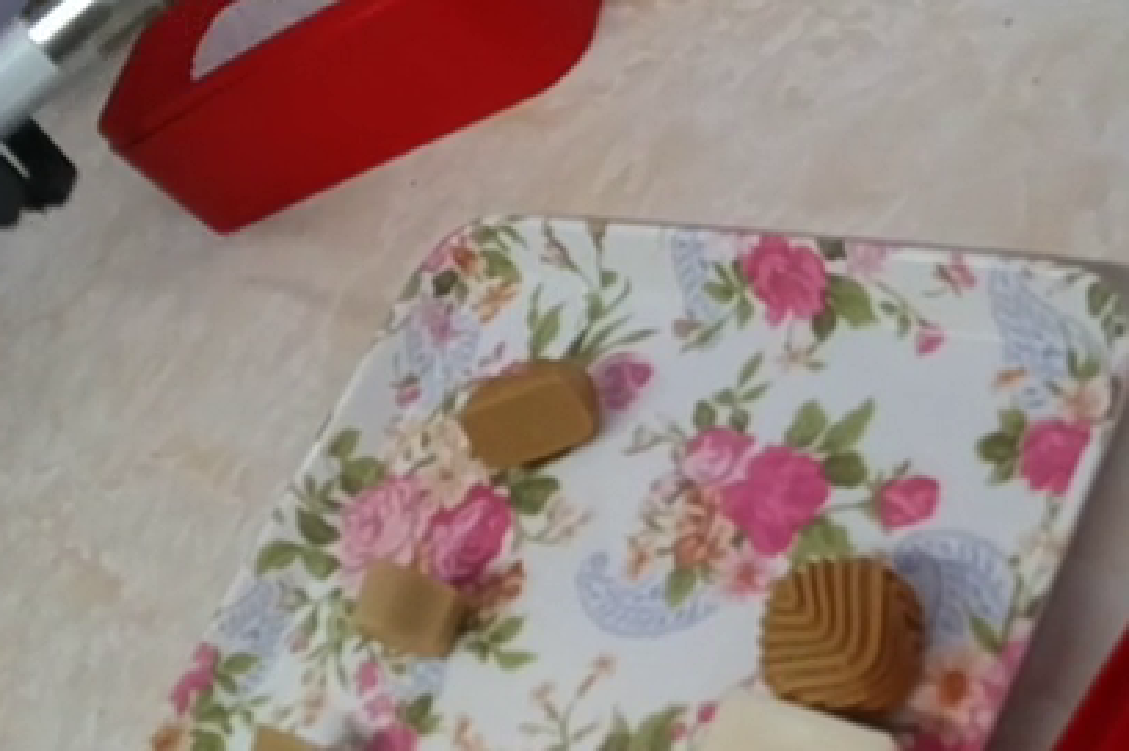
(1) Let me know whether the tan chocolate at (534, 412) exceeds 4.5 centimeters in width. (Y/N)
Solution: N
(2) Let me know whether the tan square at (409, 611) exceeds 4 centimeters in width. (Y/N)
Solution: N
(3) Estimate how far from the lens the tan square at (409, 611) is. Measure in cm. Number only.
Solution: 30.4
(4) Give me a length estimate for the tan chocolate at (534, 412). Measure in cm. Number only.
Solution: 3.2
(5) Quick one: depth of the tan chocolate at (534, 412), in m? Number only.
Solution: 0.322
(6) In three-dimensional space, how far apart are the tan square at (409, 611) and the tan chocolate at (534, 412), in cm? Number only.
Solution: 5.4
